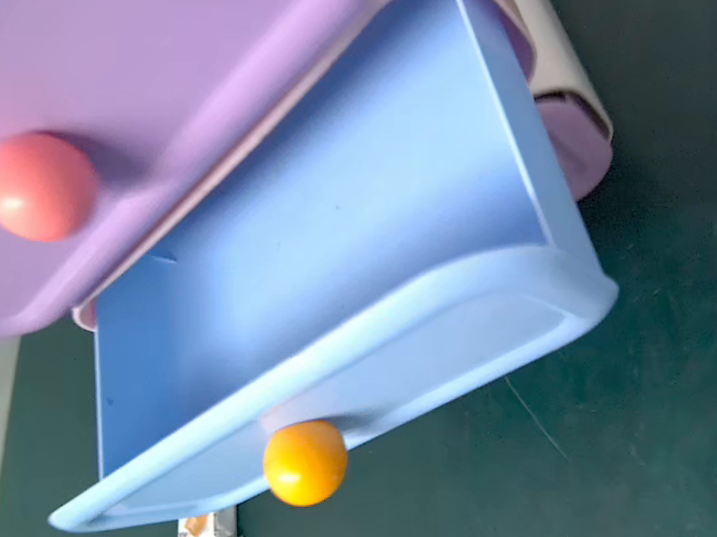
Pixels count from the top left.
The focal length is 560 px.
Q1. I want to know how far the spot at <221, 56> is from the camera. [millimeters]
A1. That's 140 millimeters.

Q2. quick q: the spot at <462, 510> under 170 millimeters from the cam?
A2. no

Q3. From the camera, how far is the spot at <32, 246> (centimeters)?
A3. Approximately 17.5 centimeters.

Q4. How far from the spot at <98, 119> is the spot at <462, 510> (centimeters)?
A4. Around 21.1 centimeters.

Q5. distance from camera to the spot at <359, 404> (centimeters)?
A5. 15.7 centimeters from the camera.

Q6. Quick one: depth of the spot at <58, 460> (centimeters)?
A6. Depth: 54.0 centimeters.

